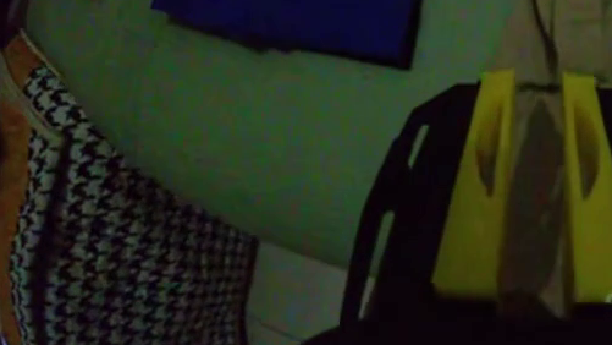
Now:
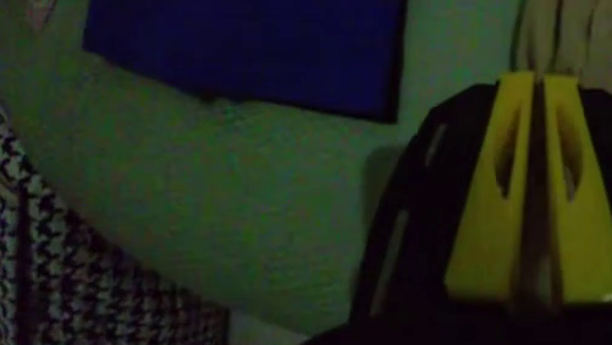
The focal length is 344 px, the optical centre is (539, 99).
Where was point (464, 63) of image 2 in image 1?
[469, 27]
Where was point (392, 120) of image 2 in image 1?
[408, 67]
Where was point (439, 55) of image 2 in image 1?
[449, 21]
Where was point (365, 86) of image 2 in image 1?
[388, 37]
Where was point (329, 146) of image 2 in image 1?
[356, 88]
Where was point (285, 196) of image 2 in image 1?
[317, 127]
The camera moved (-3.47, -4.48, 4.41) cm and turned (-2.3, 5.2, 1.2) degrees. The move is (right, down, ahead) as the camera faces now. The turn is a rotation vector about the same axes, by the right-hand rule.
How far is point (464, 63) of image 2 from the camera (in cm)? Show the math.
In image 1: (469, 27)
Lens distortion: small
With the camera's turn undone = (469, 27) rotated by (2.3, -5.2, -1.2) degrees = (433, 12)
Parallax in y = 12 - 63 = -51 px
Pixels from centre = 12 - 99 = -87 px
Depth = (focal length * move down - pixels from centre * move ahead) / parallax = (344 * (-4.48) - (-87) * 4.41) / (-51) = (-1541.12 - (-383.67)) / (-51) = -1157.45 / (-51) = 22.7 cm
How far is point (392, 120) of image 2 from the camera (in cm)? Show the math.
In image 1: (408, 67)
Lens distortion: too large to triangulate
Depth: about 20.7 cm
